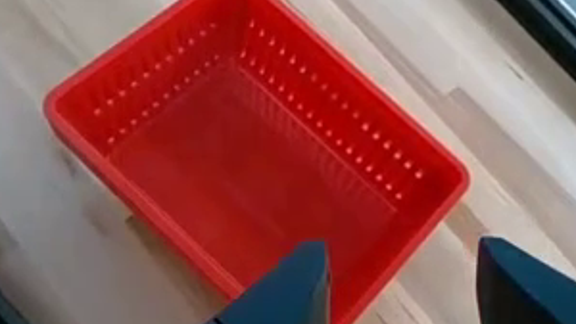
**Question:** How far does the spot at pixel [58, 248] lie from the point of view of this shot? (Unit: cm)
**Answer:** 31.2 centimetres

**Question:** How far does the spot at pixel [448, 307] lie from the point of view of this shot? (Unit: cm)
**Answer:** 32.6 centimetres

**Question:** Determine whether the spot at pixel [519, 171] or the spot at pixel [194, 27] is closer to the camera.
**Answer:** the spot at pixel [194, 27]

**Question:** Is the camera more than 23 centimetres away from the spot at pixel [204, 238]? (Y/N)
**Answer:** Y

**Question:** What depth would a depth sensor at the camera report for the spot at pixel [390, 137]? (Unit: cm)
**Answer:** 30.0 centimetres

